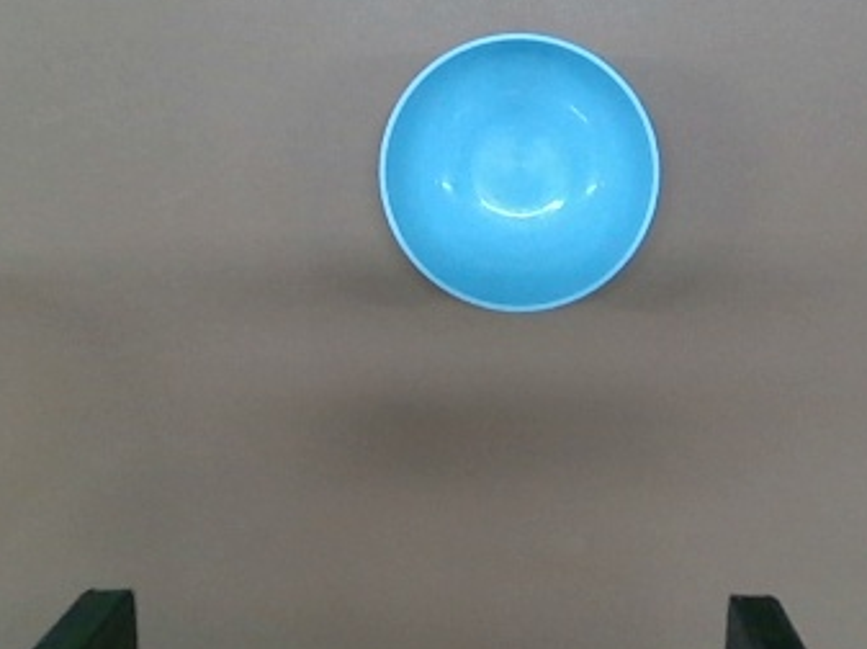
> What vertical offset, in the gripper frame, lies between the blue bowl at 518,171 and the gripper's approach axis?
6.6 cm up
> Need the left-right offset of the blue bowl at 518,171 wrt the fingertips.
2.0 cm right
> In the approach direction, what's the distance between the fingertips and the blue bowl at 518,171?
roughly 37.4 cm
